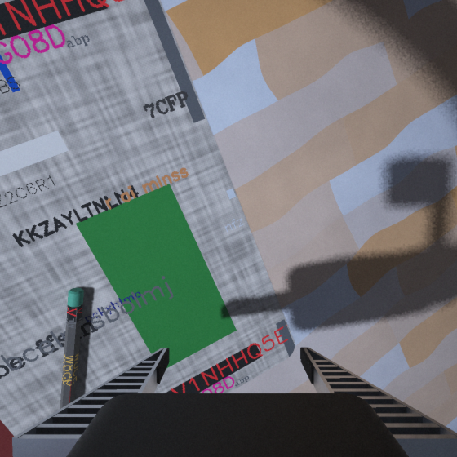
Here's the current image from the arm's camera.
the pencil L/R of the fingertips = left
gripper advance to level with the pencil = 2.4 cm
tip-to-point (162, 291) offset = left by 5.4 cm, up by 2.5 cm, forward by 4.4 cm
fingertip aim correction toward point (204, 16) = left by 2.0 cm, up by 21.2 cm
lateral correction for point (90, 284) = left by 10.0 cm
